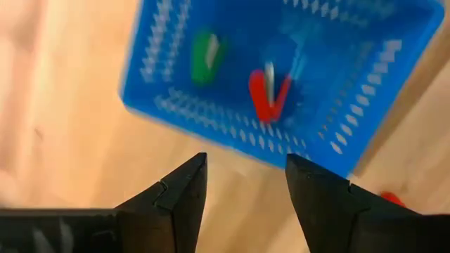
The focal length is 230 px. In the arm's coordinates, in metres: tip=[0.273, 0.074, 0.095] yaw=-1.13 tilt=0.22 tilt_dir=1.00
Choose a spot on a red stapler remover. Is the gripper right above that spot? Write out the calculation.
Red stapler remover: pixel (268, 91)
Going straight down, the gripper lands at: (249, 148)
Gap right in the picture: about 0.013 m
Gap up in the picture: about 0.036 m
Picture right, in the arm's axes = (cos(yaw), sin(yaw)) = (cos(-1.13), sin(-1.13)) = (0.427, -0.904)
Picture up, in the arm's axes = (-sin(yaw), cos(yaw)) = (0.904, 0.427)
Move = gap right * picture right + gap up * picture up = 0.013 * (0.427, -0.904) + 0.036 * (0.904, 0.427) = (0.038, 0.004) m
Goal = tip + move = (0.273, 0.074) + (0.038, 0.004) = (0.311, 0.078) m
Distance to move = sqrt(0.038^2 + 0.004^2) = 0.038 m
Lined up (within 0.02 m)? 0.038 >= 0.02, so no
